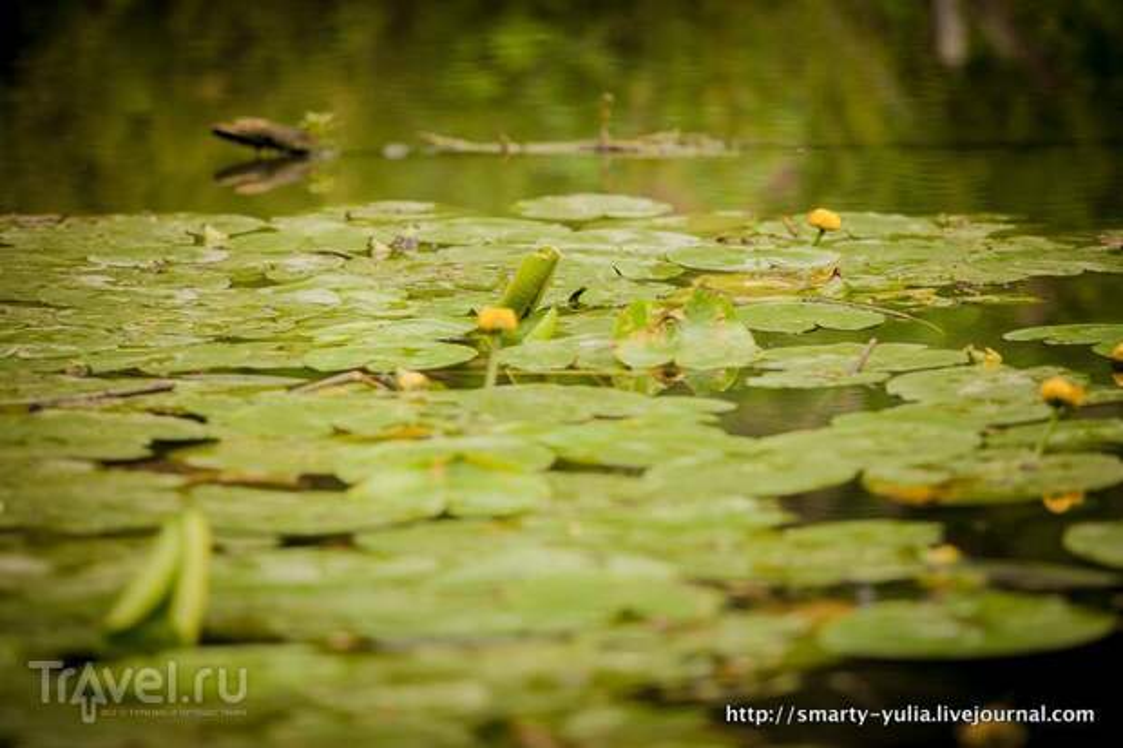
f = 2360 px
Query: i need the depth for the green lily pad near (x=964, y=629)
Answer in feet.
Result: 5.4 ft
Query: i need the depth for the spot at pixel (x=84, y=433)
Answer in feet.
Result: 6.7 ft
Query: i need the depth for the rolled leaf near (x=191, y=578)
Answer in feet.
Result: 5.3 ft
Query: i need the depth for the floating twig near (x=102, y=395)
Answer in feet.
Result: 7.1 ft
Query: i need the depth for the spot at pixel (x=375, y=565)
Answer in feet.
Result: 5.7 ft
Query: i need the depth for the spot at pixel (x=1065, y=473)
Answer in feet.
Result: 6.3 ft
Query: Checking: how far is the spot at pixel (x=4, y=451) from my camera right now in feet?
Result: 6.6 ft
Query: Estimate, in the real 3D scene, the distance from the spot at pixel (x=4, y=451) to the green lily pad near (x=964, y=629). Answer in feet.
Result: 2.8 ft
